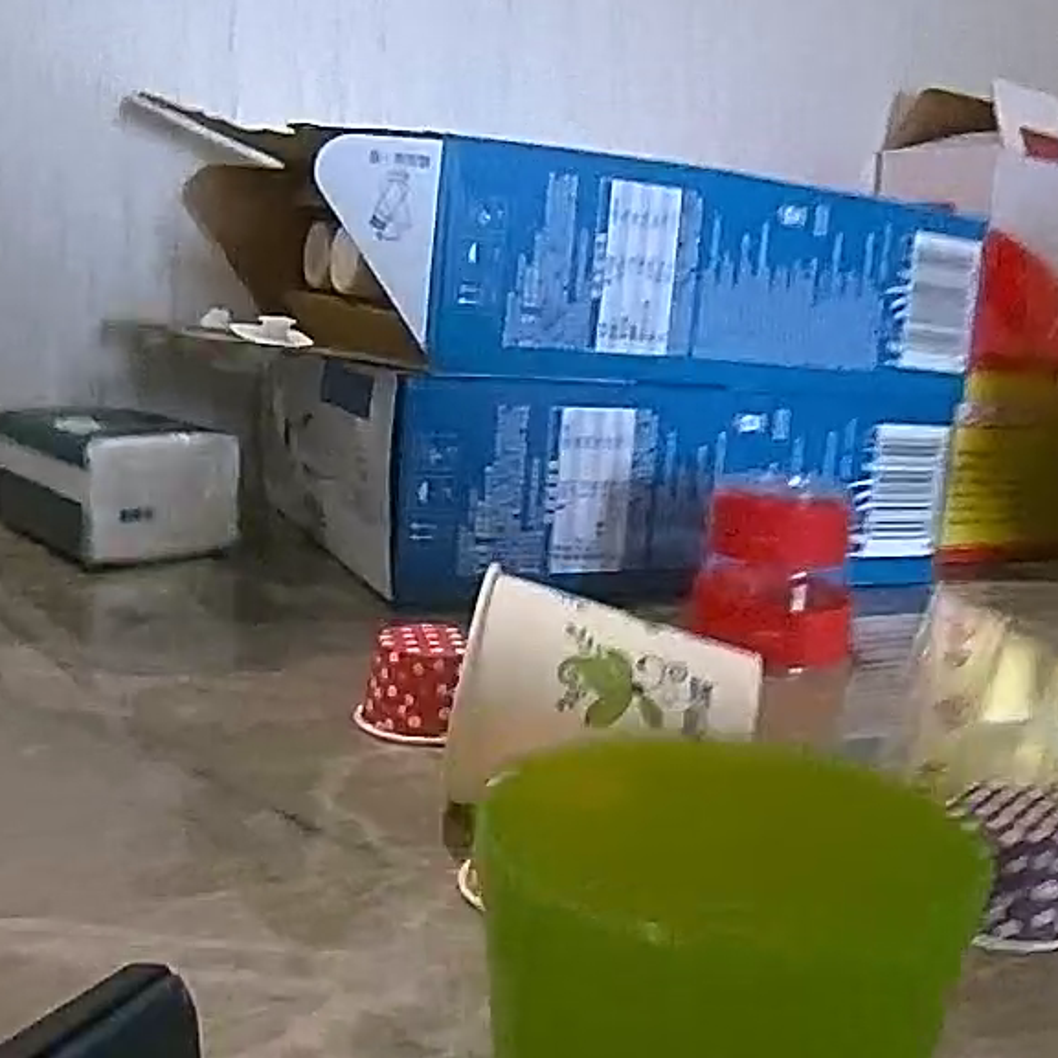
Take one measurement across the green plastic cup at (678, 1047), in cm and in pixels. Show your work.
True size ≈ 5.9 cm
Edge pixels: (495, 1047), (935, 1047)
Size in the image = 935 - 495 = 440 px
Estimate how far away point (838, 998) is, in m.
0.160
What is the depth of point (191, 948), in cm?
29.1
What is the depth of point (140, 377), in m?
0.722
